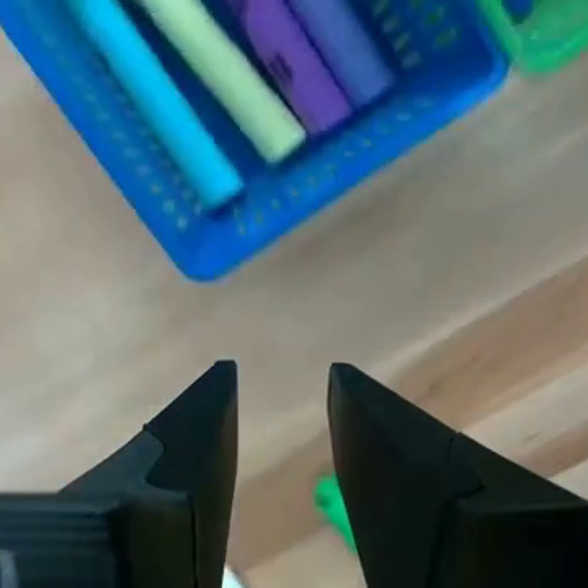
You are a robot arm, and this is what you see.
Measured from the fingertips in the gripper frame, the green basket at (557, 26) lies 0.084 m to the right, 0.078 m up and 0.079 m forward.
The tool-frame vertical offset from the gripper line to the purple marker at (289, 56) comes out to 0.072 m up.
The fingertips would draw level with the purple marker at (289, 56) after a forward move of 0.105 m.
